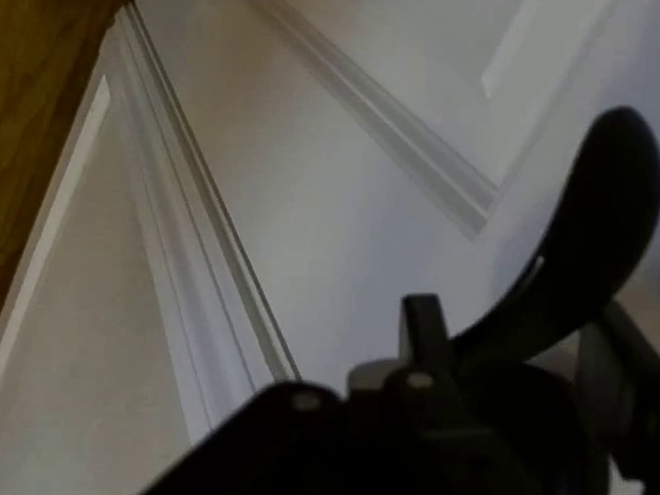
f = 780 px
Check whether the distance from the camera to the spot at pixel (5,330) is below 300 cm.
yes
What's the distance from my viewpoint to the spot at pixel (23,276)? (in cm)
Roughly 117.4 cm from the viewpoint.
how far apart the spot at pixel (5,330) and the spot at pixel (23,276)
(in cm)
Looks like 13.4 cm.
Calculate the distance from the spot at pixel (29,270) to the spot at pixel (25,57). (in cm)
Around 29.9 cm.
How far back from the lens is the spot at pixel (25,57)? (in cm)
That's 111.2 cm.
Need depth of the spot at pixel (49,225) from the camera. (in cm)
112.6 cm, roughly.
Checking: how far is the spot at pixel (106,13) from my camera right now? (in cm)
Around 111.6 cm.
